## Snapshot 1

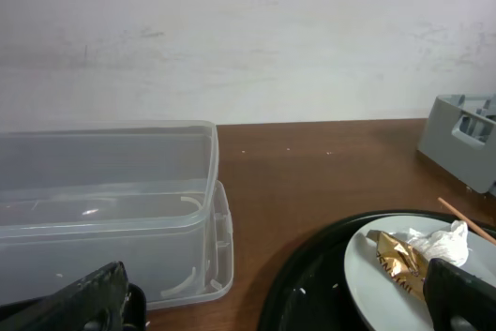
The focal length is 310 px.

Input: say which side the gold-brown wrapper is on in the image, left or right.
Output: Right.
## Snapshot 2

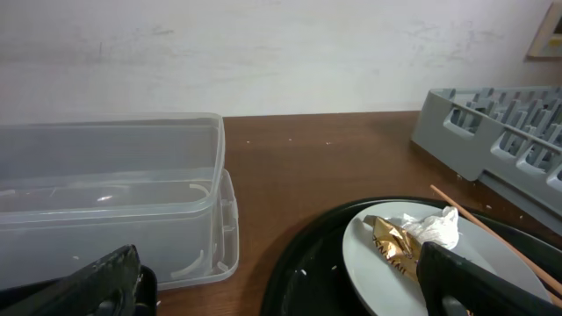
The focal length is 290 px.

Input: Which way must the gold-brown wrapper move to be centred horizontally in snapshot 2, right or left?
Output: Left.
